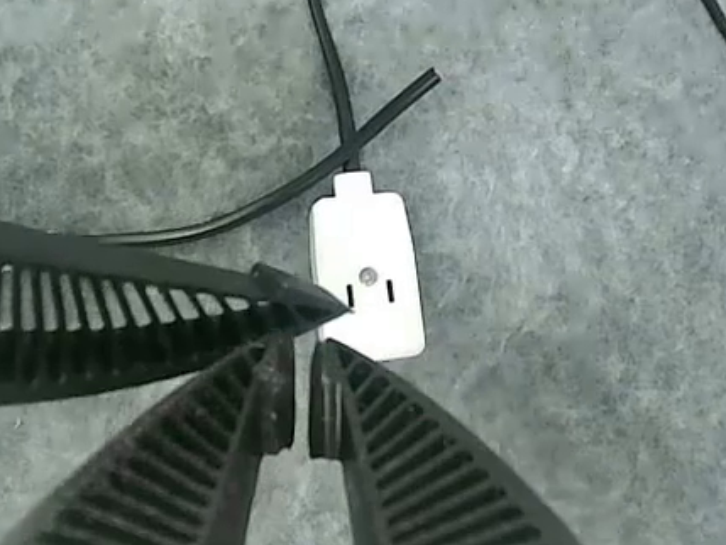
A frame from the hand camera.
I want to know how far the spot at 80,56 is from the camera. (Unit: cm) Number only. 22.2
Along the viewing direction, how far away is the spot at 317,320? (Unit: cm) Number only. 12.1
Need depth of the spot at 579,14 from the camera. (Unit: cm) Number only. 25.0
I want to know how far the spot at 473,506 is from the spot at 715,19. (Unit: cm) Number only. 22.3
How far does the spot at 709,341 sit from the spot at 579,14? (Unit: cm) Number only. 11.8
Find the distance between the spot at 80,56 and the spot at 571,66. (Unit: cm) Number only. 15.4
